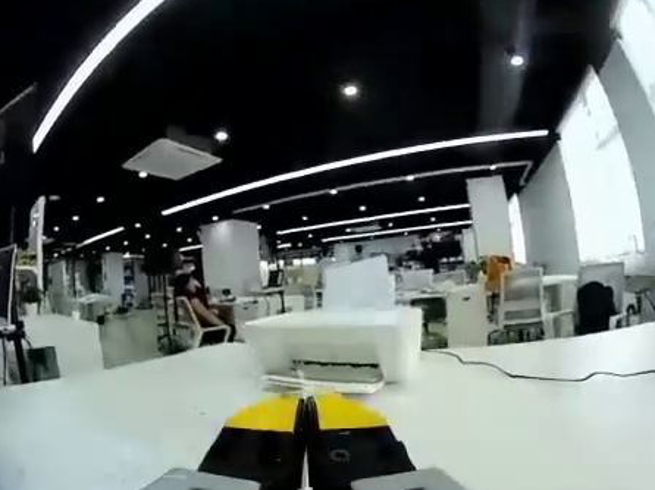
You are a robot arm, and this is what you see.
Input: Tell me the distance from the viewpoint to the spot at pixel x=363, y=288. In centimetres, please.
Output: 96
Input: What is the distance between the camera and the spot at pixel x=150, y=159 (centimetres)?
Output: 307
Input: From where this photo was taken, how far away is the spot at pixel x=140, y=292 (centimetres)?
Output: 462
